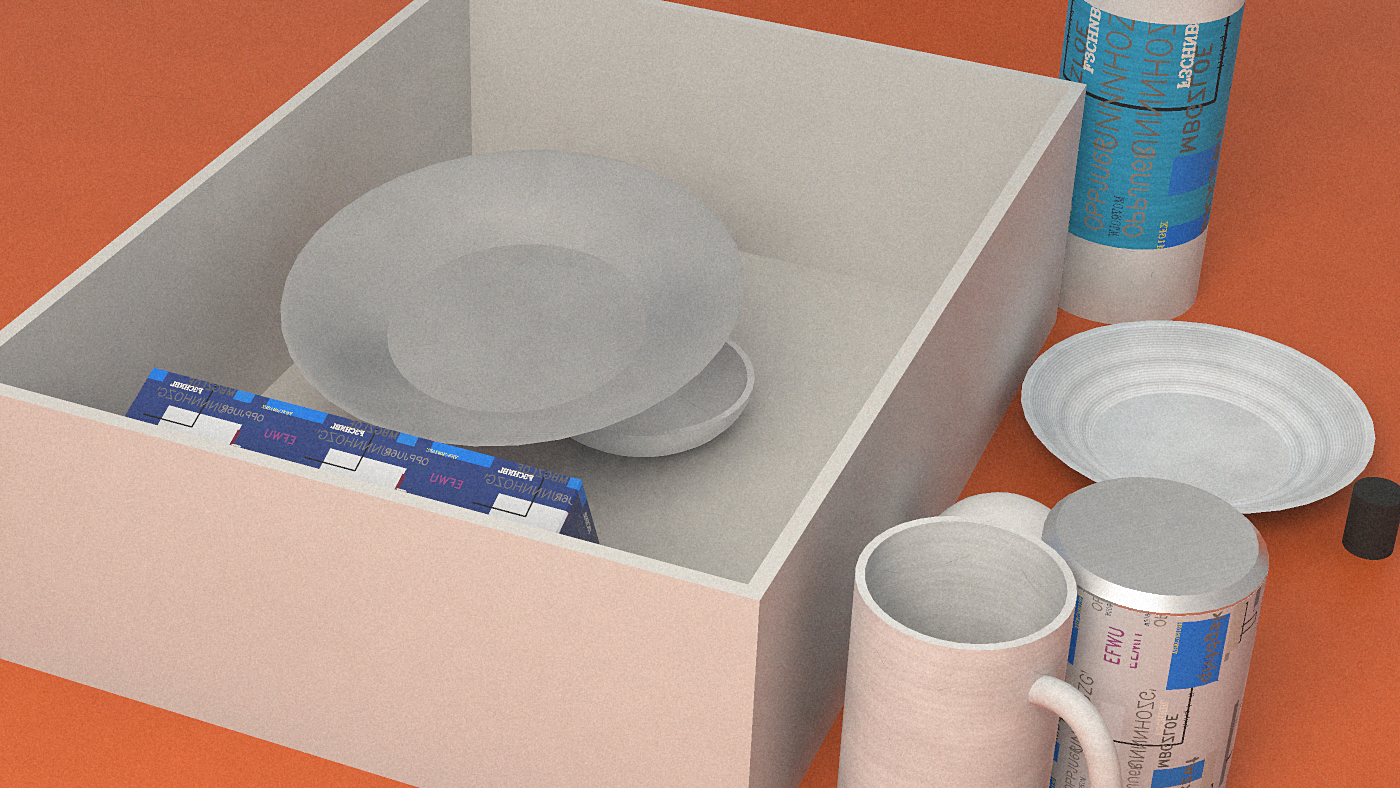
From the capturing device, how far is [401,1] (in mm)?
1419

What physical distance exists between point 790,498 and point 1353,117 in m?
0.485

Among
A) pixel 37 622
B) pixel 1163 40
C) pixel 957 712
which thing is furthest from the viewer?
pixel 1163 40

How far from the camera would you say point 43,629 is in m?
0.901

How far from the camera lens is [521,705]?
82.9 cm

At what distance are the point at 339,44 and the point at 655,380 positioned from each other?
48.9 cm

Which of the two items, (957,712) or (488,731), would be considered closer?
(957,712)

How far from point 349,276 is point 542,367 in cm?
9.4

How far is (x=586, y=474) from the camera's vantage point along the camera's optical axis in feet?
3.365

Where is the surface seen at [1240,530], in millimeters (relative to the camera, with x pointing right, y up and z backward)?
(178, -45, -824)

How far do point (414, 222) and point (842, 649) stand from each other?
275 mm

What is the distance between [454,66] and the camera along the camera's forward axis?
1.174 metres

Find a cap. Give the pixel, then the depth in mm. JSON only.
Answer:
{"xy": [1372, 518], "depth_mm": 989}

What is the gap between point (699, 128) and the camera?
3.805ft

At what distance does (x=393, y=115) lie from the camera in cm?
112.5

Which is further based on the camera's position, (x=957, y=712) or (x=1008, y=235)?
(x=1008, y=235)

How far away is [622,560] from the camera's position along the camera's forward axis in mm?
782

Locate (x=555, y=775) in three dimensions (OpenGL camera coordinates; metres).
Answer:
(-0.048, -0.128, -0.839)
